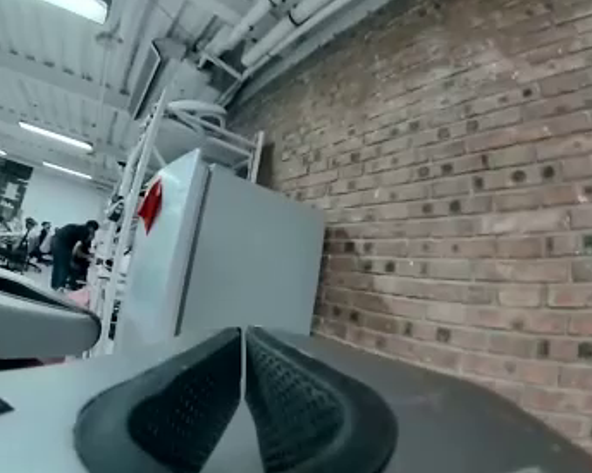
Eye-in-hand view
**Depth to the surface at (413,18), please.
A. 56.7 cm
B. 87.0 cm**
B

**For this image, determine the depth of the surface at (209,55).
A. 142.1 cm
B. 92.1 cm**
A

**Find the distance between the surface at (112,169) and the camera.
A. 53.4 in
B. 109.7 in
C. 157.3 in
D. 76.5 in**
C

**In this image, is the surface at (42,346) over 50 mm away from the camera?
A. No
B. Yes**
B

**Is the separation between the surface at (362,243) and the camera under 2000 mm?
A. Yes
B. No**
A

